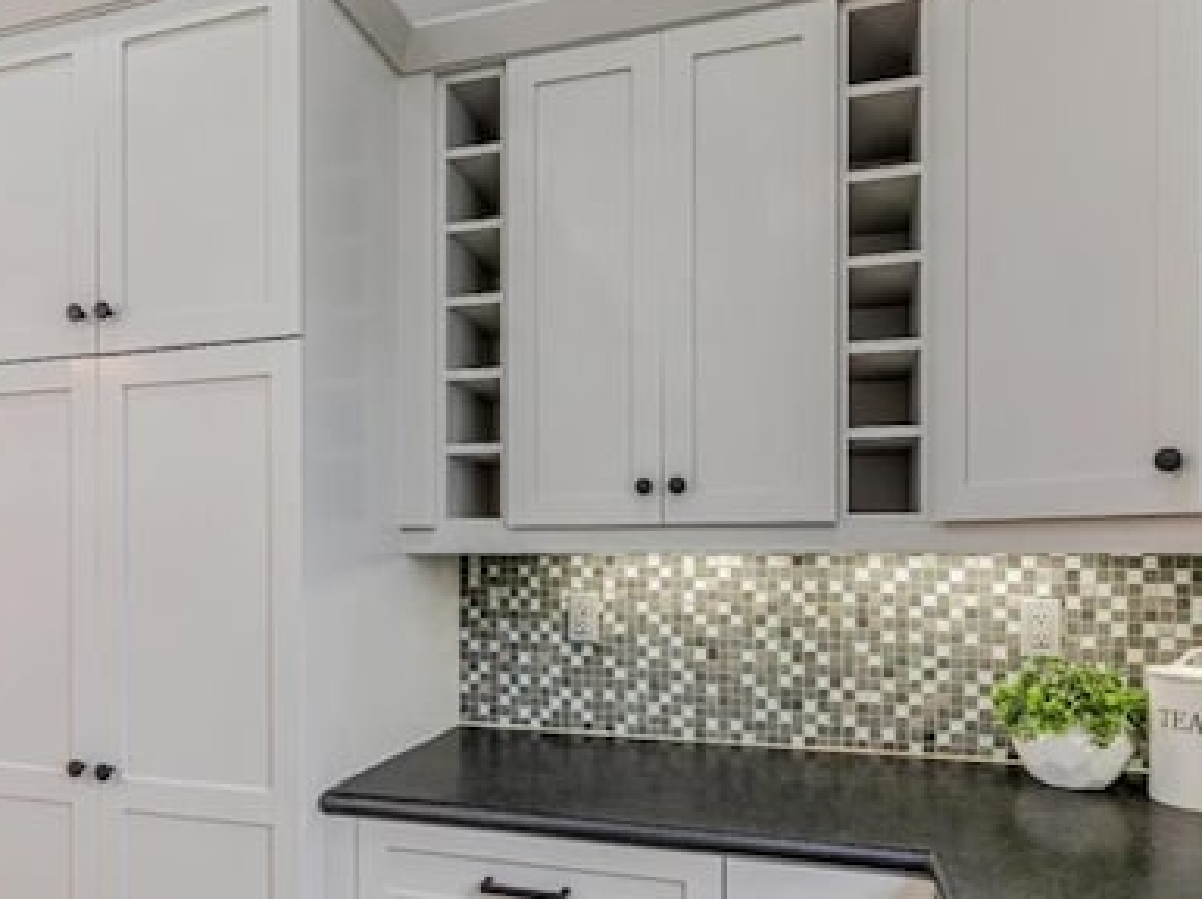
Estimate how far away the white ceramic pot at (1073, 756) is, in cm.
172.9
